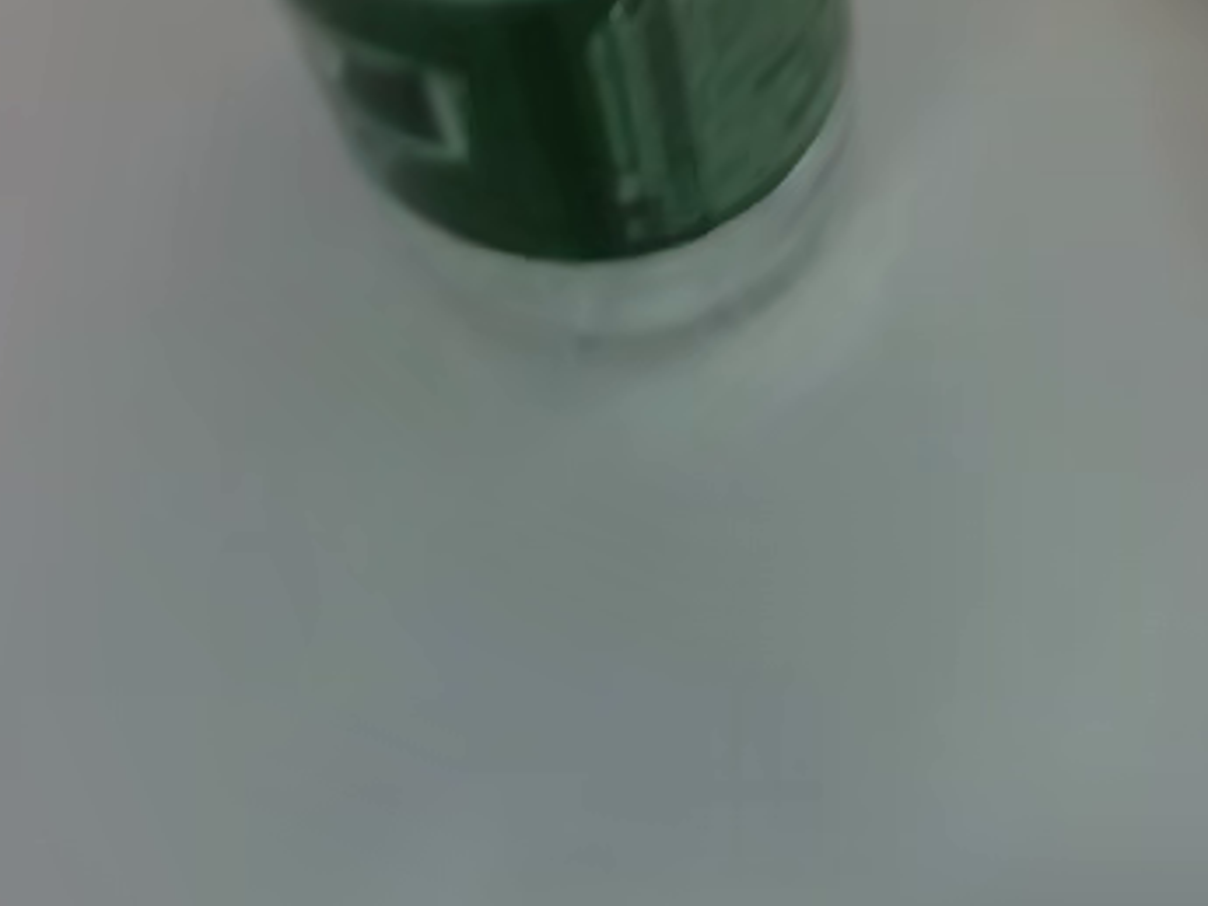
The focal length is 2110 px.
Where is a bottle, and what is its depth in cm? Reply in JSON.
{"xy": [593, 47], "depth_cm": 18.9}
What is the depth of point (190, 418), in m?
0.26
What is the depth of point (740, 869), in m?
0.24
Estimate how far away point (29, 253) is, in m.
0.27
